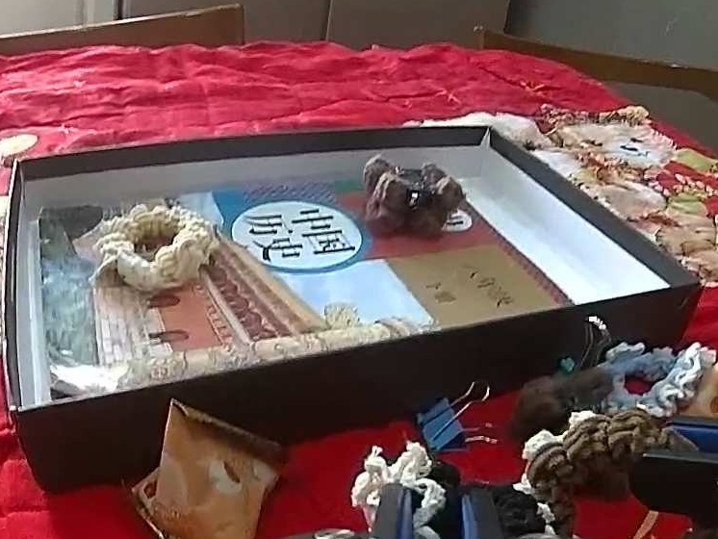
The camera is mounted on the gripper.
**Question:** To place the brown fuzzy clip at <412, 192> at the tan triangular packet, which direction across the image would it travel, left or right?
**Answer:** left

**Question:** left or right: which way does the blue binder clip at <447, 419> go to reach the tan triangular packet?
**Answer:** left

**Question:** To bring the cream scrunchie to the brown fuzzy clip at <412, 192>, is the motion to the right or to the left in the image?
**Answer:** right

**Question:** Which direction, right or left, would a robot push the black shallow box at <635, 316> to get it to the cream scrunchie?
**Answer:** left

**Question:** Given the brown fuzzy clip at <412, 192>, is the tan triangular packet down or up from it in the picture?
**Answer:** down

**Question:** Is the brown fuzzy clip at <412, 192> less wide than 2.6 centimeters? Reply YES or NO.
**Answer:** NO

